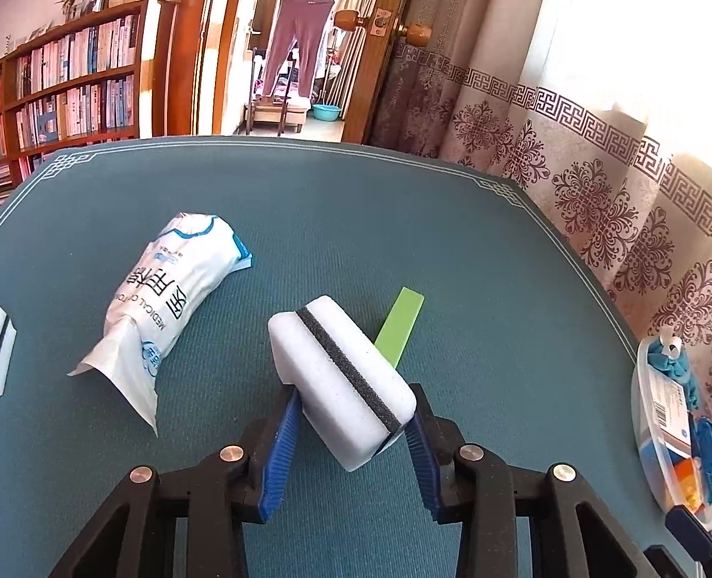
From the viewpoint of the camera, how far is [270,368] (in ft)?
0.523

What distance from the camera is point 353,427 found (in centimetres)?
9.1

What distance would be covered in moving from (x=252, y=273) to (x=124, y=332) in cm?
10.7

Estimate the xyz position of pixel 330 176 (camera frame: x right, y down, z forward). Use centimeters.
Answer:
(-2.7, -12.2, 33.1)

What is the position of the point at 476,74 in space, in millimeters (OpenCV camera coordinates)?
(282, -516, 591)

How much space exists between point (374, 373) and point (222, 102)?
7.993ft

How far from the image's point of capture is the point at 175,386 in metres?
0.137

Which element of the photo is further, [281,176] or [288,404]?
[281,176]

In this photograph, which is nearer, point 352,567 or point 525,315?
point 352,567

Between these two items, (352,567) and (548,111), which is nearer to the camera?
(352,567)

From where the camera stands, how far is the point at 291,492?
11.7 cm

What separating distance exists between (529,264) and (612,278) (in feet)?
0.526

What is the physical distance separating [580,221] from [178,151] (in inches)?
24.46

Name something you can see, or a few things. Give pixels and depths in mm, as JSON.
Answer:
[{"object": "green building block", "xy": [399, 327], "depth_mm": 163}]

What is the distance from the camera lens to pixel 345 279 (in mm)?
222

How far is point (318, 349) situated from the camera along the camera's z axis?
0.355 feet

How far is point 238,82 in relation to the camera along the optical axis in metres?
2.195

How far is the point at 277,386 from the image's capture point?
0.502ft
